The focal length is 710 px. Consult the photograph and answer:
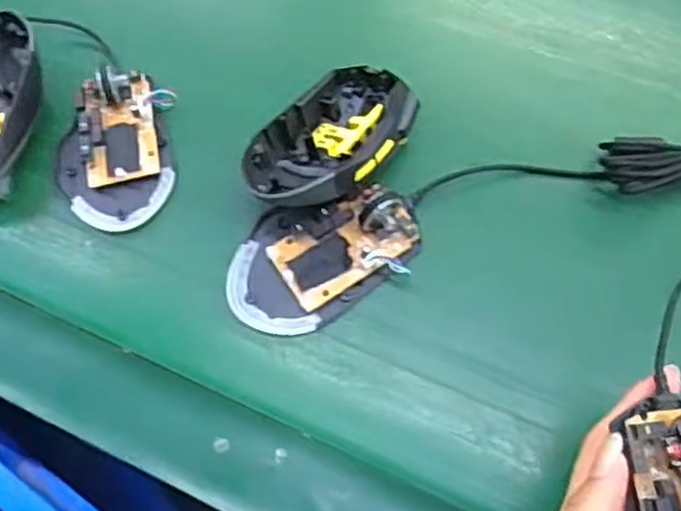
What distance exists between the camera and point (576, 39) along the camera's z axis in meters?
0.457

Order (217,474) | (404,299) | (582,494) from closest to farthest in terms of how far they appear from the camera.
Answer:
(582,494), (217,474), (404,299)

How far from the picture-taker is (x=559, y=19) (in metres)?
0.465

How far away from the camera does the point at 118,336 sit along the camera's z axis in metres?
0.404

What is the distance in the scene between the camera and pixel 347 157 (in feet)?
1.237

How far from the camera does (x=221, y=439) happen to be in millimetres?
376

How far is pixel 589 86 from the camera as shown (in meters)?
0.445

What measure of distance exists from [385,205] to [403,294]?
52 millimetres

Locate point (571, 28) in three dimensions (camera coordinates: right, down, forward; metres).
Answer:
(0.149, -0.147, 0.461)

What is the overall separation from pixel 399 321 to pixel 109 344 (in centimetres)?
16.3

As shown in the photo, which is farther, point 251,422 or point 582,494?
point 251,422

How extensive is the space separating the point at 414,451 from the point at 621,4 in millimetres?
315

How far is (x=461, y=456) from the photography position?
0.374 meters

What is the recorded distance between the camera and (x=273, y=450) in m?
0.373

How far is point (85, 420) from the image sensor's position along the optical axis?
38.4cm

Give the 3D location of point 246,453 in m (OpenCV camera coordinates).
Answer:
(-0.049, 0.100, 0.372)

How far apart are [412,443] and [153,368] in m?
0.146

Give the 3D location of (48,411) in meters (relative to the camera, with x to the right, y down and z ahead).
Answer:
(-0.159, 0.084, 0.386)

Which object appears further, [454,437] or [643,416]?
[454,437]

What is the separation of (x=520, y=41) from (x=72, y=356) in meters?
0.337

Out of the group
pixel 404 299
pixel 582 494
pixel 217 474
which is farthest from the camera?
pixel 404 299

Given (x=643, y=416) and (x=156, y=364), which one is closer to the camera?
(x=643, y=416)

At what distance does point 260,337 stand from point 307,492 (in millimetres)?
84
